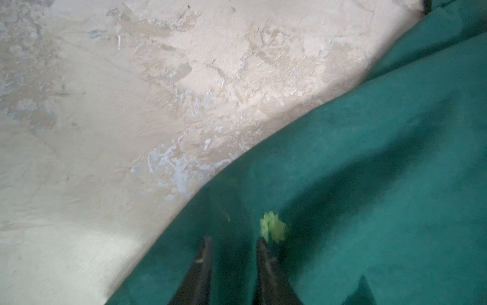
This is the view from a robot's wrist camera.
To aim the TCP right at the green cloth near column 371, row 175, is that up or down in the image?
up
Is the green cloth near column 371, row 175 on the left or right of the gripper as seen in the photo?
right
